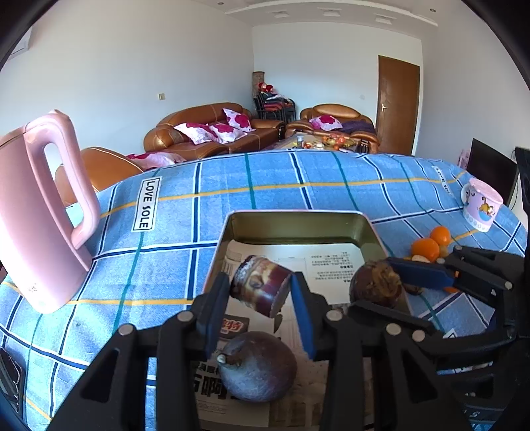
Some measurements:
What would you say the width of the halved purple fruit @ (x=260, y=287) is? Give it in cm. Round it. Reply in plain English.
3 centimeters wide.
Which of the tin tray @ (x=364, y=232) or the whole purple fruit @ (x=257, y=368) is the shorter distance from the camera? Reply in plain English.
The whole purple fruit is in front.
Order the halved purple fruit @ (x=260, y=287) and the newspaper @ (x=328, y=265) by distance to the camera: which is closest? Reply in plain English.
The halved purple fruit is in front.
